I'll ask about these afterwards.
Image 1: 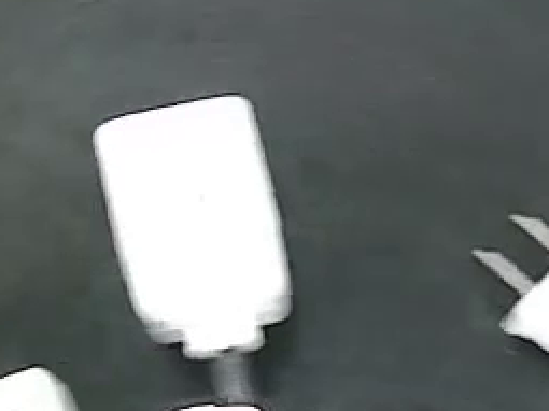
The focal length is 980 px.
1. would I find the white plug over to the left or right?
left
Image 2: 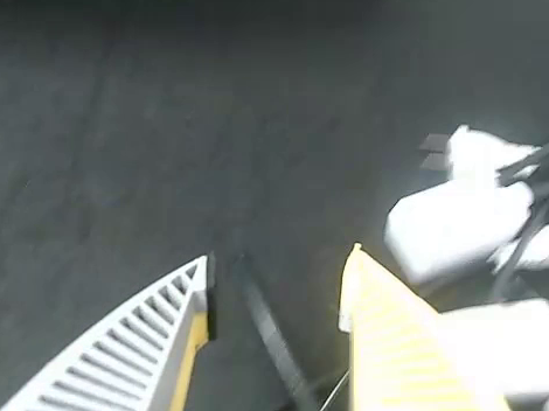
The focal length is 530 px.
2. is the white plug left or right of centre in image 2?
right
